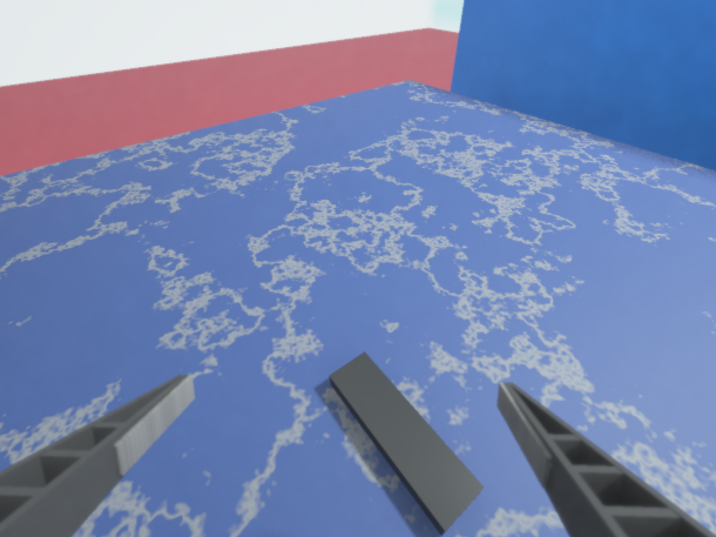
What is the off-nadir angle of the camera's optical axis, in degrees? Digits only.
47
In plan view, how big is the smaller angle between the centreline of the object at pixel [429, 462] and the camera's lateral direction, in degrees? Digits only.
54
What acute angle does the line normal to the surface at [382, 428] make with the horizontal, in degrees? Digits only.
90
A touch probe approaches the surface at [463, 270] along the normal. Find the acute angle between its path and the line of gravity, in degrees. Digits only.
0
